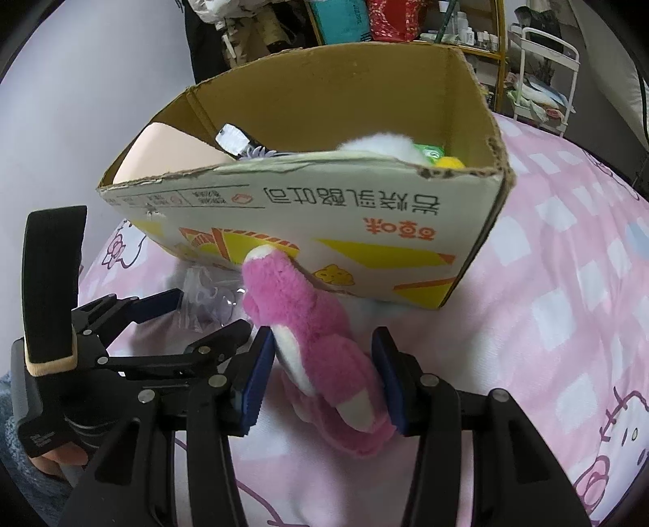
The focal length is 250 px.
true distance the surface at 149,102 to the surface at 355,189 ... 1223 millimeters
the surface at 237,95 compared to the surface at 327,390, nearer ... The surface at 327,390
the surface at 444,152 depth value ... 161 millimeters
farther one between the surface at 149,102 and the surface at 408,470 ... The surface at 149,102
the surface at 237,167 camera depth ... 70 millimeters
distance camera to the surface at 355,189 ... 69 millimeters
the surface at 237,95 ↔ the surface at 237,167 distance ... 178 millimeters
